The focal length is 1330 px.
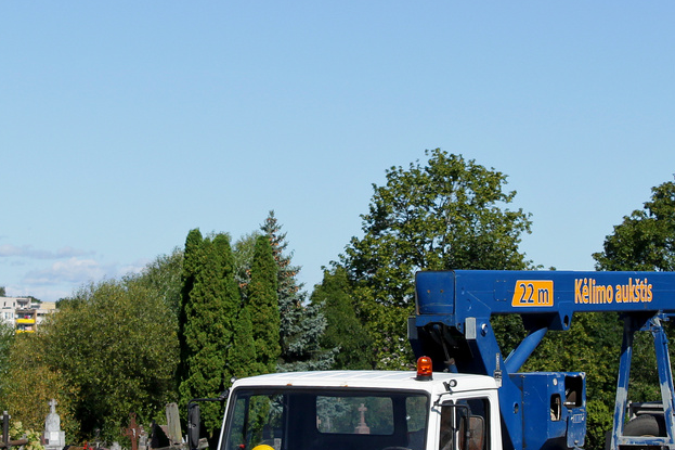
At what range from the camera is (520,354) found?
12.4 meters

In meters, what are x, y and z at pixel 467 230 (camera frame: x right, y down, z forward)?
(5.07, 0.21, 51.80)

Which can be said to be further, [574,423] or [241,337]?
[241,337]

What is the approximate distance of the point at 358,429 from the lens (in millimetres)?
10937

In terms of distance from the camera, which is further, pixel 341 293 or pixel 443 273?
pixel 341 293

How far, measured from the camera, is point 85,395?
2584 inches

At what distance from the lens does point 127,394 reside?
6434cm

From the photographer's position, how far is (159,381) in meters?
64.3

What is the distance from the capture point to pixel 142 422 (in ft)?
210

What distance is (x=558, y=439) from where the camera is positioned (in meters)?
11.9

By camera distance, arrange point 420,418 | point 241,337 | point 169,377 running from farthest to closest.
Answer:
point 169,377
point 241,337
point 420,418

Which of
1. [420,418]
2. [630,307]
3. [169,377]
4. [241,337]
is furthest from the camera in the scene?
[169,377]

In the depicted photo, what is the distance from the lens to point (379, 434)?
10.8 meters

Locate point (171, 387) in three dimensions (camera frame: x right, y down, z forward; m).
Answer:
(-7.92, 7.79, 63.96)

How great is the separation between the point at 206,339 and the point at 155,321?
64.8 ft

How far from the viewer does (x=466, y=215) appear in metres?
52.3

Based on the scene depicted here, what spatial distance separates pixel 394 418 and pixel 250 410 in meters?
1.31

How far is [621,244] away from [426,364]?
53.9 m

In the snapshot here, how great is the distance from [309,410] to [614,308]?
4.26m

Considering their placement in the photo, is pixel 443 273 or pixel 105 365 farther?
pixel 105 365

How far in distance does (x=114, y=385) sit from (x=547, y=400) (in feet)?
179

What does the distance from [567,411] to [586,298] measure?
170 centimetres

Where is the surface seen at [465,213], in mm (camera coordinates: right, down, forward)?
(5040, -472, 52378)
